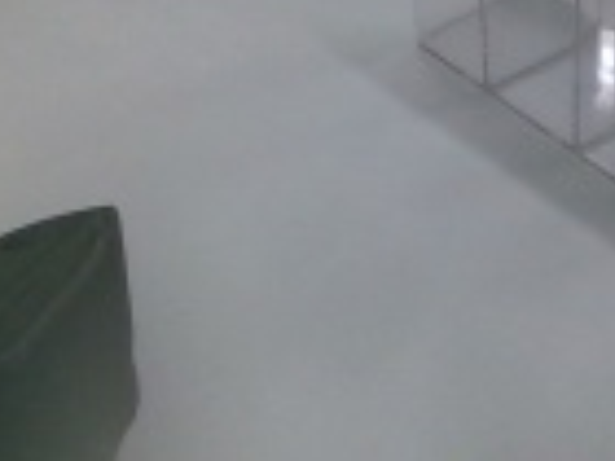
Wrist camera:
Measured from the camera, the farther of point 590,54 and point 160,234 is point 160,234.
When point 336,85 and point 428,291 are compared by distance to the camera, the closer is point 428,291.
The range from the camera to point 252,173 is 288 mm.
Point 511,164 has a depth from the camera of 272 mm.
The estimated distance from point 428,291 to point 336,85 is 99 mm.
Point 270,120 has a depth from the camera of 307 mm.
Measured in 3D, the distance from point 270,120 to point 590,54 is 109 mm.
